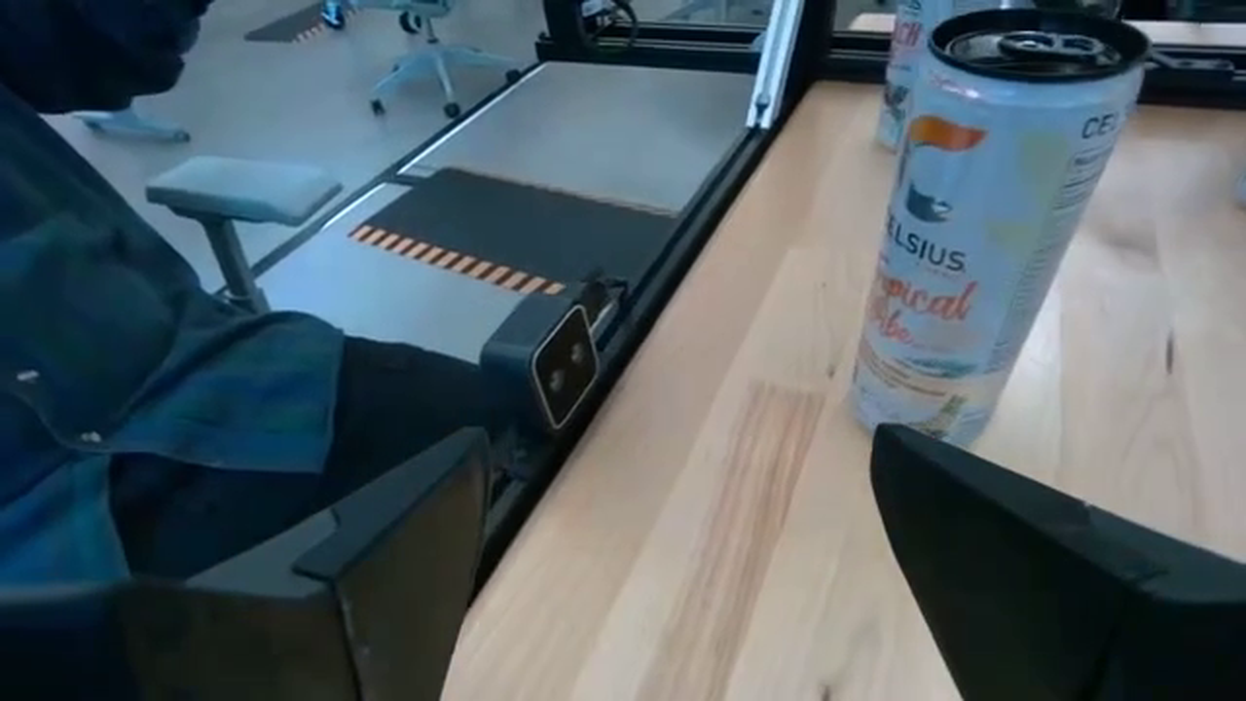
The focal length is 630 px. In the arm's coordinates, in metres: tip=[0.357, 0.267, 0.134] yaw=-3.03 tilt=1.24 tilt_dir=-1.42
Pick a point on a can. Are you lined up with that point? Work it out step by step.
Can: at (984, 215)
Going straight down, the gripper lands: below the image
Offset right in the image ~ 0.096 m
Offset up in the image ~ 0.098 m
Image right, in the arm's axes = (cos(yaw), sin(yaw)) = (cos(-3.03), sin(-3.03)) = (-0.994, -0.111)
Image up, in the arm's axes = (-sin(yaw), cos(yaw)) = (0.111, -0.994)
Move = offset right * image right + offset up * image up = 0.096 * (-0.994, -0.111) + 0.098 * (0.111, -0.994) = (-0.085, -0.108) m
New position = tip + move = (0.357, 0.267) + (-0.085, -0.108) = (0.272, 0.159) m
Distance to move = sqrt((-0.085)**2 + (-0.108)**2) = 0.137 m
Lined up (within 0.02 m)? 0.137 >= 0.02, so no
